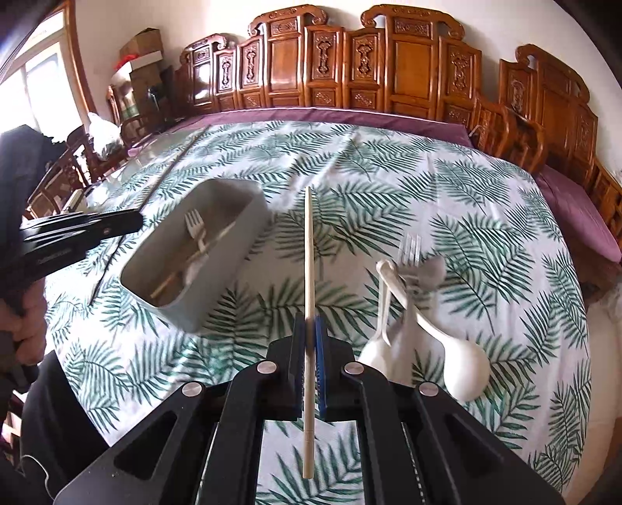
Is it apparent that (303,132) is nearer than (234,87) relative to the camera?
Yes

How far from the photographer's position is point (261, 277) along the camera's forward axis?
269 millimetres

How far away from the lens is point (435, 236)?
283 millimetres

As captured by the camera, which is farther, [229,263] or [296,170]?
[296,170]

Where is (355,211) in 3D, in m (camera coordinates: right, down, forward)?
(0.064, -0.072, 0.326)

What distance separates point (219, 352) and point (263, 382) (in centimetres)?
16.8

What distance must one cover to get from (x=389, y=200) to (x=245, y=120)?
3.475 ft

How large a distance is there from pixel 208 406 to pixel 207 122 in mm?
1537

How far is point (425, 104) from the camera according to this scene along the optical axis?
2.849 ft

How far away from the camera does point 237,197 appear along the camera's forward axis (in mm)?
338

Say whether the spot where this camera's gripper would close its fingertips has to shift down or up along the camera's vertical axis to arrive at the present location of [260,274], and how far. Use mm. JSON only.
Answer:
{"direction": "up", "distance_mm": 22}

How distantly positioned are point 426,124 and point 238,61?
120.0 centimetres

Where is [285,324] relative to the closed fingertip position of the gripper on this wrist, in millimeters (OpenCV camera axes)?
(-25, 24, 100)

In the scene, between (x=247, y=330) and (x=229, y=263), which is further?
(x=229, y=263)

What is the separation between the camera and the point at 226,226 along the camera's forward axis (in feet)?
1.072

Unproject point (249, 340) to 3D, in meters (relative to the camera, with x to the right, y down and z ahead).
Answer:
(-0.059, 0.076, 0.221)

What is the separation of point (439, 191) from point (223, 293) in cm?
36.2

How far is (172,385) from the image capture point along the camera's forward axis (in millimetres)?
190

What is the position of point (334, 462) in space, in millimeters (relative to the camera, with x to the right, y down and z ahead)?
(20, 161, 142)

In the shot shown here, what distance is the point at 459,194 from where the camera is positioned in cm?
34.0

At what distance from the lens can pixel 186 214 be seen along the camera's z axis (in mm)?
314

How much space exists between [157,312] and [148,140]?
63.05 inches

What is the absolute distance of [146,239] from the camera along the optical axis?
0.257 m

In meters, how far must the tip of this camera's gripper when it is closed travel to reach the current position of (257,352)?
0.109

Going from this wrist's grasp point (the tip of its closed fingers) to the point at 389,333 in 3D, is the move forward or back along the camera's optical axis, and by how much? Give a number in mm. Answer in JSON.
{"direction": "forward", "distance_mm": 83}

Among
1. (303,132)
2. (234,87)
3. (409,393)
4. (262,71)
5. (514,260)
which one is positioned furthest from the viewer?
(234,87)

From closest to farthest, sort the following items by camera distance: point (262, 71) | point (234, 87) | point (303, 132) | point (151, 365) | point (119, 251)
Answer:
1. point (151, 365)
2. point (119, 251)
3. point (303, 132)
4. point (262, 71)
5. point (234, 87)
